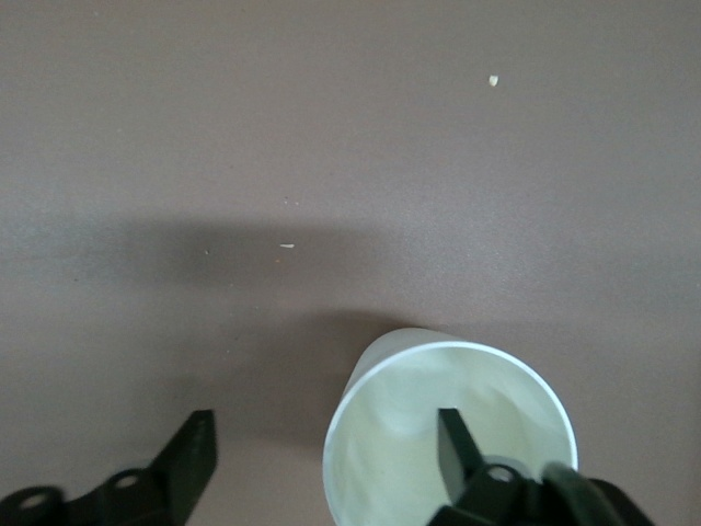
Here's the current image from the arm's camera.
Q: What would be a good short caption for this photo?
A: White cup beside black gripper fingers
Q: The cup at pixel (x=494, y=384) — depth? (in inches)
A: 7.4
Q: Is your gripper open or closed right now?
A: Your gripper is open, with its two fingers spread apart.
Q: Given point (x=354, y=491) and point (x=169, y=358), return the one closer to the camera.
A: point (x=354, y=491)
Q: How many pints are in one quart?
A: Two pints
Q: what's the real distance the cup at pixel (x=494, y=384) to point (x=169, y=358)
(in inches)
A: 6.1
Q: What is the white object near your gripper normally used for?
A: Holding drinks
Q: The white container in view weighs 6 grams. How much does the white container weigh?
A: 6 grams
